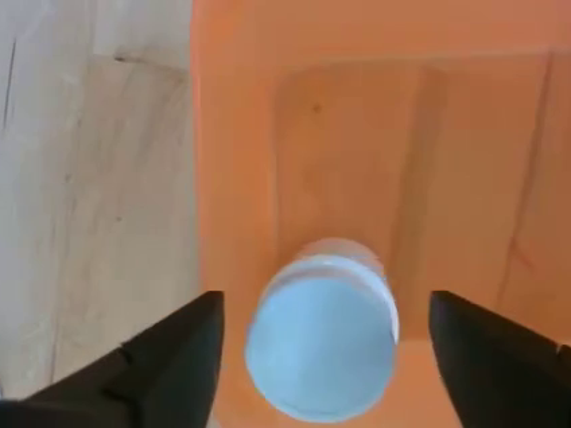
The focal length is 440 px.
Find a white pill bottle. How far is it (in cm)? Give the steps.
Position in the image: (318, 342)
Endpoints: (251, 320), (398, 340)
Size in the image = √((398 − 251)² + (340 − 320)²) = 148 px
Physical size ≈ 3.4 cm
Distance from the camera = focal length × physical size / size in the image = 440 × 3.4 / 148 = 10.1 cm
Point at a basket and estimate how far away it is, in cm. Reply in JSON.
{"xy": [540, 176], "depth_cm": 16.0}
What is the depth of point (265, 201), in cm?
17.3
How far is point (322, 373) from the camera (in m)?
0.102
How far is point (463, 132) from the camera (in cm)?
16.3
